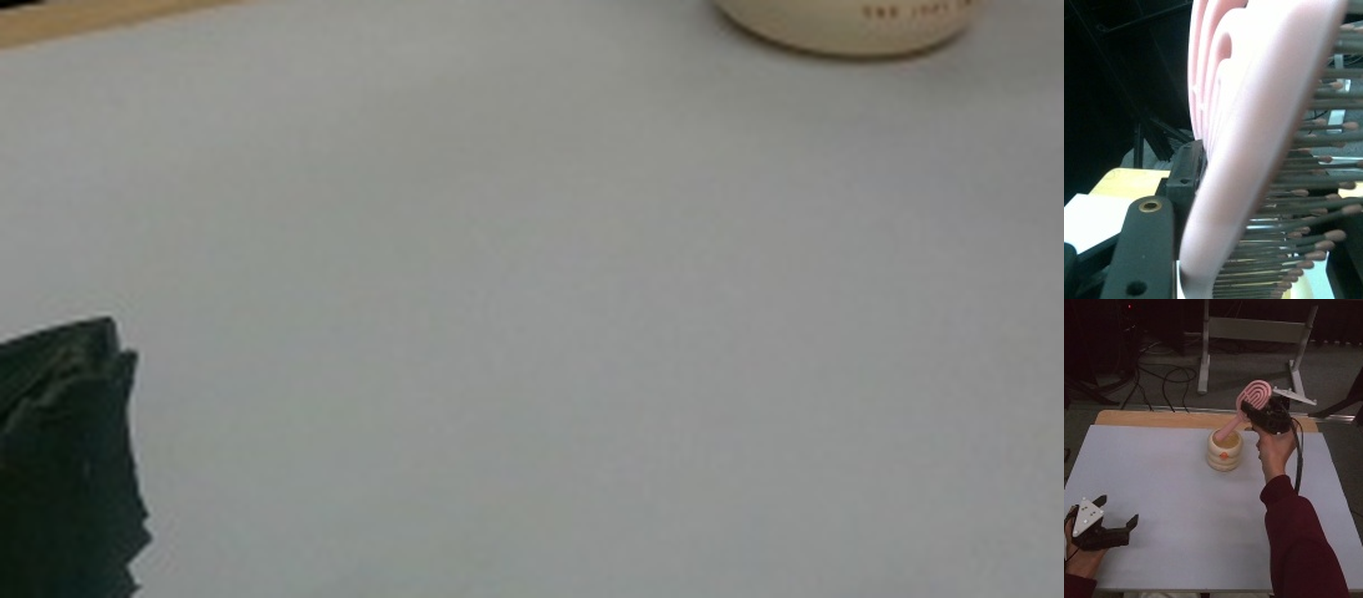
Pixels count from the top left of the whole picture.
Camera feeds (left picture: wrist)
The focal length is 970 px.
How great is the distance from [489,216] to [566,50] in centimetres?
11.2

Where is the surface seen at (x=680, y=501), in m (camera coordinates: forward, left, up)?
(0.197, -0.030, -0.041)

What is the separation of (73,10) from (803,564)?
0.41 meters

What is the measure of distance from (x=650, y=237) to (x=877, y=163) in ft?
0.28

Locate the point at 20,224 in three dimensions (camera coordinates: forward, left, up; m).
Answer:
(0.274, 0.146, 0.021)

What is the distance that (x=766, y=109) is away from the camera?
32.7 cm

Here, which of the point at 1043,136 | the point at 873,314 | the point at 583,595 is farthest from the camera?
the point at 1043,136

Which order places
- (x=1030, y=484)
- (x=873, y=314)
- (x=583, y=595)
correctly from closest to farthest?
1. (x=583, y=595)
2. (x=1030, y=484)
3. (x=873, y=314)

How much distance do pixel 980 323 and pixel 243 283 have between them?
0.612ft

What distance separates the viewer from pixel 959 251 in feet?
0.87

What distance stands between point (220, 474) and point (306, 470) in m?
0.02

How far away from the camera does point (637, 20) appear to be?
38.3 cm

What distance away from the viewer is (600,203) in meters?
0.28

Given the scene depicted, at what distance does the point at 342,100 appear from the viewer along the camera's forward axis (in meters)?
0.33

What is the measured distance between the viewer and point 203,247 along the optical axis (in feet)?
0.87

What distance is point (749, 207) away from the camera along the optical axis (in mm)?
281

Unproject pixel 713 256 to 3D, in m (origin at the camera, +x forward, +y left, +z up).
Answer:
(0.262, -0.048, 0.011)

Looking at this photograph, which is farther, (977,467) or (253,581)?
(977,467)

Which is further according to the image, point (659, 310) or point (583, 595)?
point (659, 310)

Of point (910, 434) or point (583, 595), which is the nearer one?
point (583, 595)

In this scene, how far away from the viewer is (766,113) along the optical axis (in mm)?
323

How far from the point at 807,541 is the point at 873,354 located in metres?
0.06

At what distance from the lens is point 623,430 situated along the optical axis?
21.2 cm
